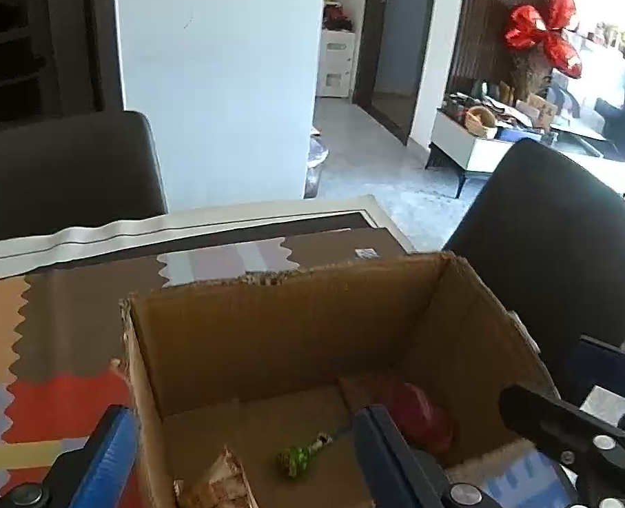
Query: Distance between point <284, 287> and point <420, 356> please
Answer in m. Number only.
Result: 0.160
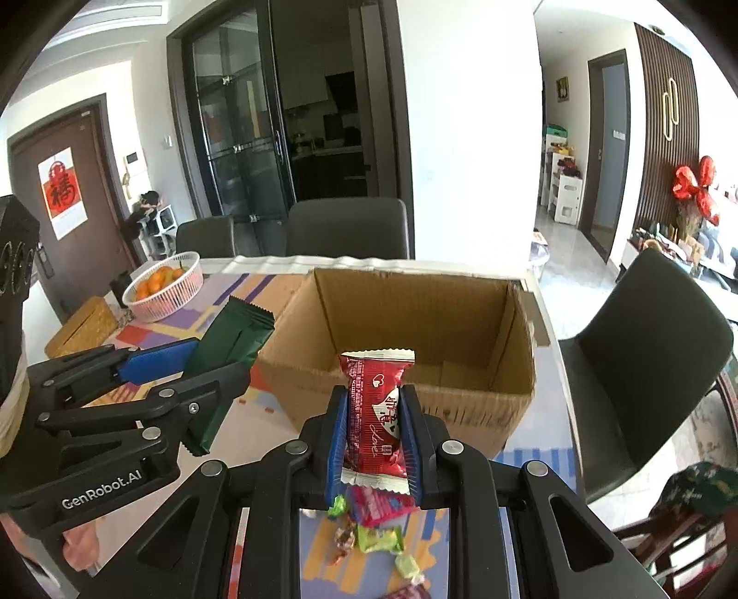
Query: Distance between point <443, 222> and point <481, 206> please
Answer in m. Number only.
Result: 0.206
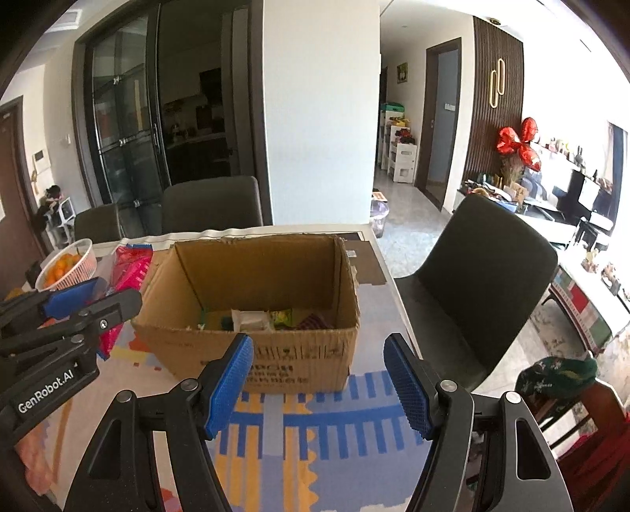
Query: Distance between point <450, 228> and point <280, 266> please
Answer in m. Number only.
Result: 0.569
